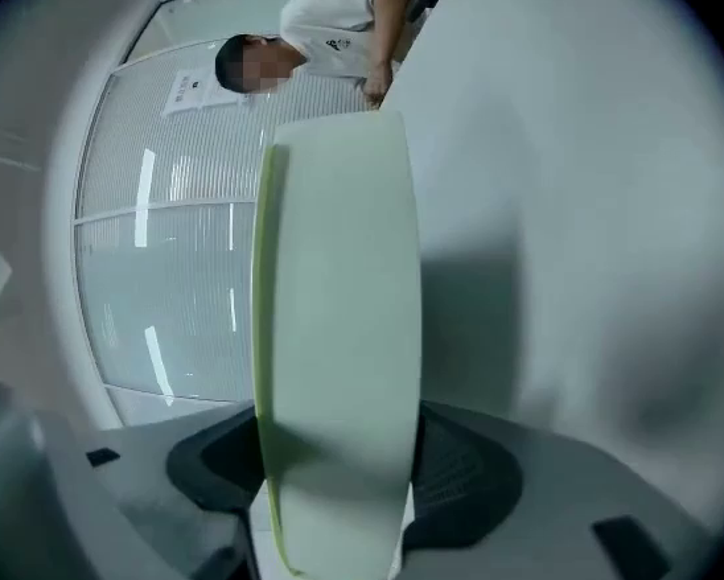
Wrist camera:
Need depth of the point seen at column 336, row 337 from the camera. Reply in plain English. About 0.065 meters from the camera.
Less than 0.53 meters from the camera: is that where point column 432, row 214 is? Yep
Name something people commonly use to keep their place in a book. A bookmark
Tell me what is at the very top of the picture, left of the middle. A person in a white T-shirt
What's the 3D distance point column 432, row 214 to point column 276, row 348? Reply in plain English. ~0.220 meters
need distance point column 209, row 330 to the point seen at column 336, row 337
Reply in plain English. Just about 1.028 meters.
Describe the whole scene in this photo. A gripper holds a long, pale object with a yellow-green edge upright in the middle of the view. Behind it are a plain, light-coloured surface and glass panels with reflections of lights. At the top, a person with dark hair and a white T-shirt appears sideways, with their face blurred out.
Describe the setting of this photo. It is an indoor space, like an office, with glass partition panels and a plain, pale surface.
